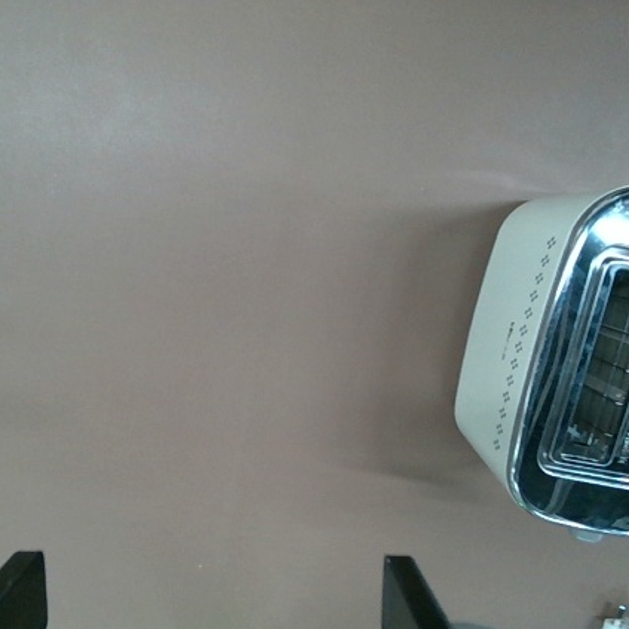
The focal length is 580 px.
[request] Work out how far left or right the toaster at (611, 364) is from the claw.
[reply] Right by 0.276 m
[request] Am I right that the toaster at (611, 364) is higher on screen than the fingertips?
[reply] Yes
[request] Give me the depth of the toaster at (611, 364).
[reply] 0.423 m
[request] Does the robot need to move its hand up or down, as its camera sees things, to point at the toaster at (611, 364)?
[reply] Up
